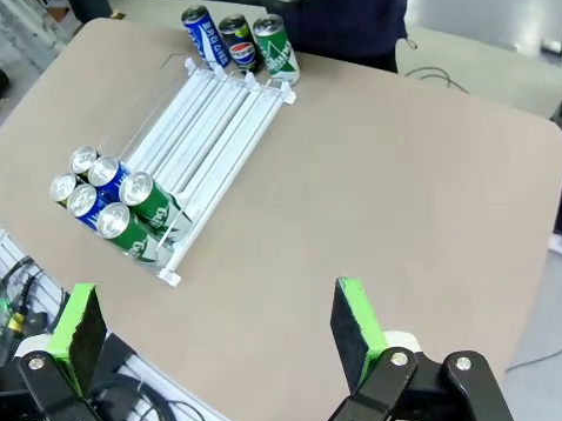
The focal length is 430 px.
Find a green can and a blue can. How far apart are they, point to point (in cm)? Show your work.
Green can: pixel (148, 200), depth ≈ 55.7 cm
Blue can: pixel (106, 174), depth ≈ 59.6 cm
Gap across the image ≈ 7.6 cm
Depth gap = 59.6 - 55.7 = 3.9 cm
Straight-line distance = sqrt(gap across the image^2 + depth gap^2) = sqrt(7.6^2 + 3.9^2) = 8.5 cm
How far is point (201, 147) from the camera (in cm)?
74.1
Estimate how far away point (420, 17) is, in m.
1.914
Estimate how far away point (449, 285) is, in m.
0.485
